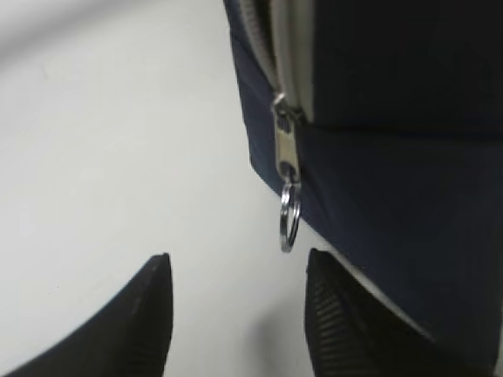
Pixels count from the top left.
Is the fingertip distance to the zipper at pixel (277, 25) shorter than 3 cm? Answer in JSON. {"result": false}
